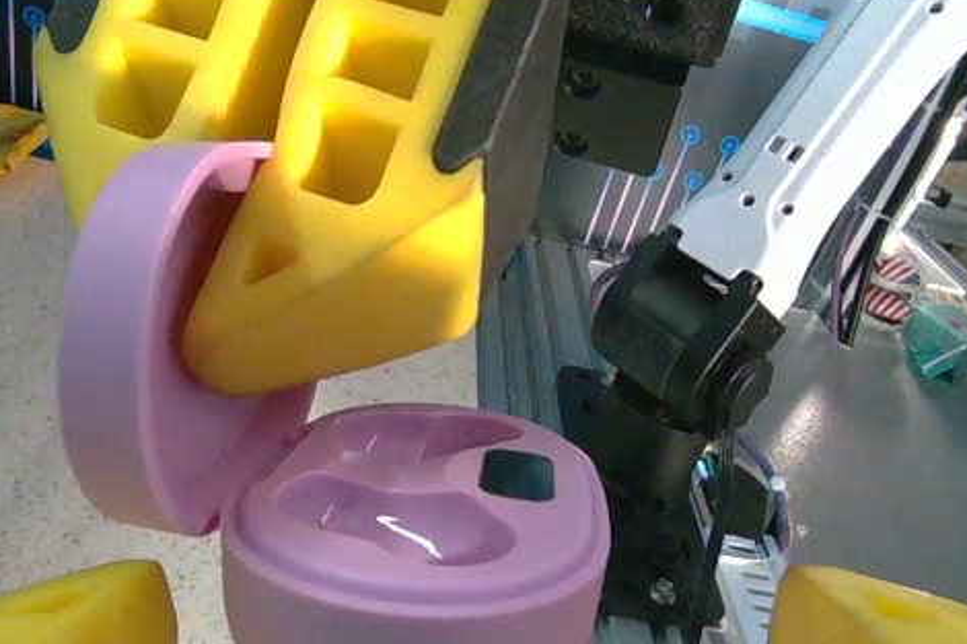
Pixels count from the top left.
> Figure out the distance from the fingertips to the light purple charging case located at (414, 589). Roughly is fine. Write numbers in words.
three centimetres
